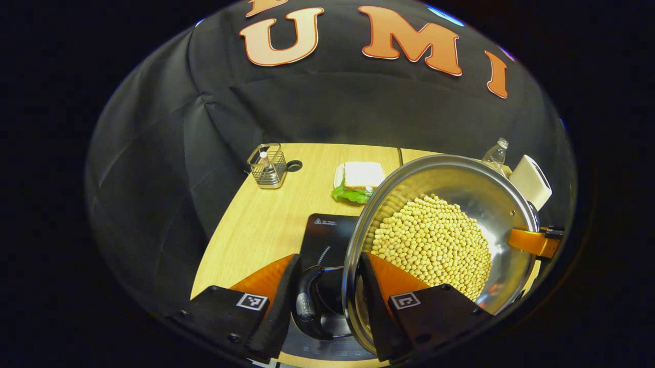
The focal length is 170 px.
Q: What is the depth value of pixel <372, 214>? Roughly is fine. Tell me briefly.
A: Around 140 mm.
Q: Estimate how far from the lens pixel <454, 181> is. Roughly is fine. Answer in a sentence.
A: Pixel <454, 181> sits about 172 mm away.
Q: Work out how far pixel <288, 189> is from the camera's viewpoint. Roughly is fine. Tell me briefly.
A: 407 mm or so.
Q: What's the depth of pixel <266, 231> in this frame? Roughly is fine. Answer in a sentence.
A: I'd estimate 319 mm.
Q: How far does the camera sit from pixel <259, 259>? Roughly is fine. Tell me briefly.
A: Approximately 271 mm.
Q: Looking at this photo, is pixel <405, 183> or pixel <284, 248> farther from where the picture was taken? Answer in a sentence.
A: Pixel <284, 248> is more distant.
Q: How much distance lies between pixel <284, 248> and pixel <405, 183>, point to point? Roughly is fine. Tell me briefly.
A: About 256 mm.
